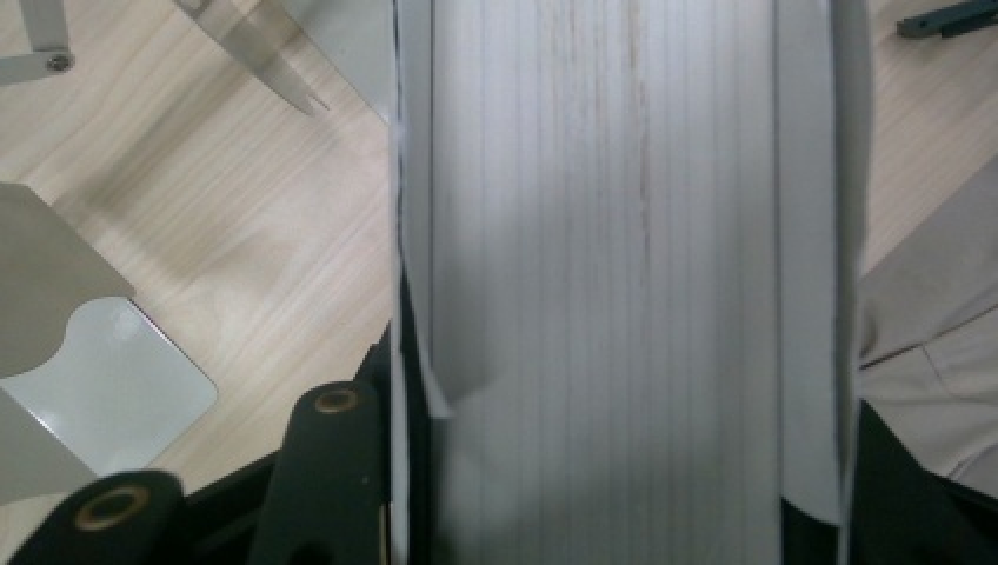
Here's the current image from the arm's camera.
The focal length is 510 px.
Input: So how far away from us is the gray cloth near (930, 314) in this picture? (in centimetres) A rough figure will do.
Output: 37 cm
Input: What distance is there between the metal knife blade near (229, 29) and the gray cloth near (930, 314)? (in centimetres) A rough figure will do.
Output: 49 cm
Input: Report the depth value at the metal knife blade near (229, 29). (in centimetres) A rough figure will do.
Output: 27 cm
